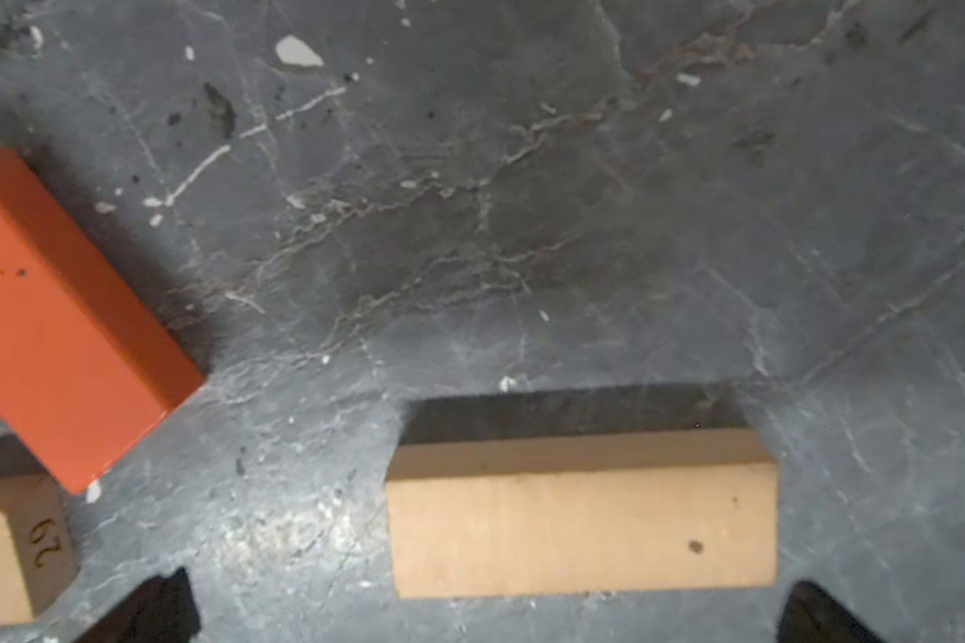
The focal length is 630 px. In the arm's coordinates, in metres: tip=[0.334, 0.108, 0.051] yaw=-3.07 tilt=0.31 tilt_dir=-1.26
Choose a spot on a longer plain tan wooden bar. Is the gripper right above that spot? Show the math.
Longer plain tan wooden bar: at (643, 511)
Where the gripper would land: (485, 507)
Gap right in the picture ≈ 0.030 m
Gap up in the picture ≈ 0.000 m
Picture right, in the arm's axes = (cos(yaw), sin(yaw)) = (cos(-3.07), sin(-3.07)) = (-0.997, -0.072)
Picture up, in the arm's axes = (-sin(yaw), cos(yaw)) = (0.072, -0.997)
Move = gap right · picture right + gap up · picture up = 0.030 · (-0.997, -0.072) + 0.000 · (0.072, -0.997) = (-0.030, -0.002) m
Target = tip + move = (0.334, 0.108) + (-0.030, -0.002) = (0.304, 0.106) m
Length of the move = √((-0.030)² + (-0.002)²) = 0.030 m
Lined up (within 0.02 m)? 0.030 ≥ 0.02, so no
